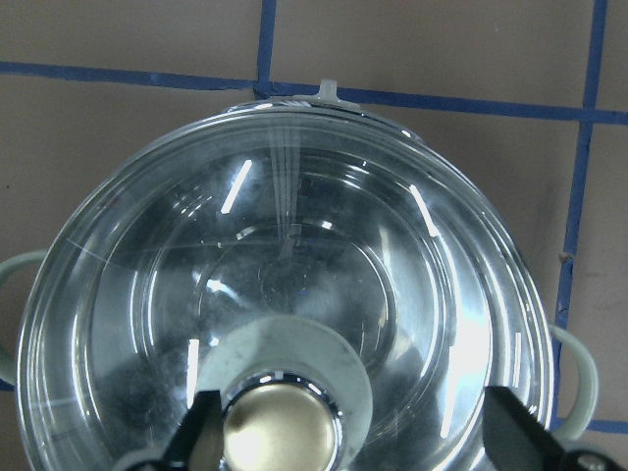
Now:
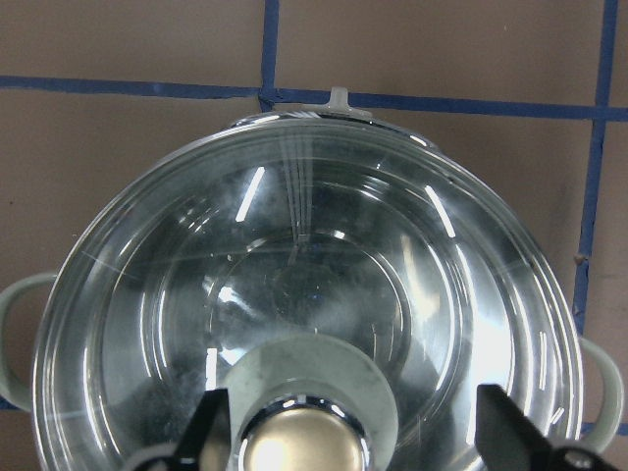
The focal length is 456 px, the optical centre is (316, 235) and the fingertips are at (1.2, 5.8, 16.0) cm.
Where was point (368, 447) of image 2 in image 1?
[341, 425]
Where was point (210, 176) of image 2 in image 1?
[197, 162]
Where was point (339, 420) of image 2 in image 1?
[314, 396]
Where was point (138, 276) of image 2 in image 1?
[125, 264]
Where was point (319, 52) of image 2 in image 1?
[314, 47]
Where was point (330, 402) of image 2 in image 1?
[306, 380]
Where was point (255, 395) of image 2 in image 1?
[234, 374]
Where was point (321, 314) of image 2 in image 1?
[307, 303]
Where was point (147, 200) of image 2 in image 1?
[134, 186]
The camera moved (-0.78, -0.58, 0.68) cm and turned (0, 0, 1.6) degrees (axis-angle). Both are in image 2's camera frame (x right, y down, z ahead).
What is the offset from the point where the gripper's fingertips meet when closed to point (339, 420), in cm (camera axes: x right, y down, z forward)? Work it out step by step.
Match in image 1: (314, 396)
Lens distortion: small
With the camera's turn undone = (314, 396) rotated by (0, 0, -1.6) degrees = (318, 396)
Shift in y = 396 - 420 = -24 px
Pixels from centre = 396 - 235 = 161 px
Depth = (focal length * move down - pixels from centre * move ahead) / shift = (456 * (-0.58) - 161 * 0.68) / (-24) = (-264.48 - 109.48) / (-24) = -373.96 / (-24) = 15.6 cm
Right of the camera = (x - centre x) * depth / focal length = (339 - 316) * 15.6 / 456 = 0.8 cm
Down from the camera = (y - centre y) * depth / focal length = (420 - 235) * 15.6 / 456 = 6.3 cm
Offset = (right, down, depth) - fingertips = (0.8, 6.3, 15.6) - (1.2, 5.8, 16.0) = (-0.4, 0.5, -0.4) cm
Between the fingers? yes
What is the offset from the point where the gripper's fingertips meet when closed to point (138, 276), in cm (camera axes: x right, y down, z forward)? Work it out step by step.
Match in image 1: (125, 264)
Lens distortion: small, but the parallax is too slight for a reliable depth
Estimated depth ≈ 22.0 cm
Right of the camera = (x - centre x) * depth / focal length = (138 - 316) * 22.0 / 456 = -8.6 cm
Down from the camera = (y - centre y) * depth / focal length = (276 - 235) * 22.0 / 456 = 2.0 cm
Offset = (right, down, depth) - fingertips = (-8.6, 2.0, 22.0) - (1.2, 5.8, 16.0) = (-9.8, -3.8, 6.0) cm
Between the fingers? no
